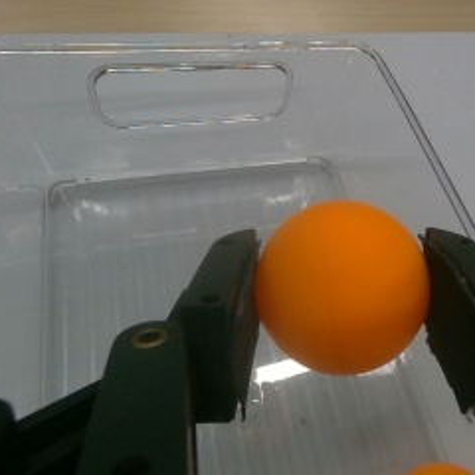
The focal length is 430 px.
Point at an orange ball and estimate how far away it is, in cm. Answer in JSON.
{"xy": [341, 274], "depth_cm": 7.6}
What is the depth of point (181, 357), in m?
0.065
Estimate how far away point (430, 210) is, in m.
0.252
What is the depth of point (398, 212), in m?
0.246
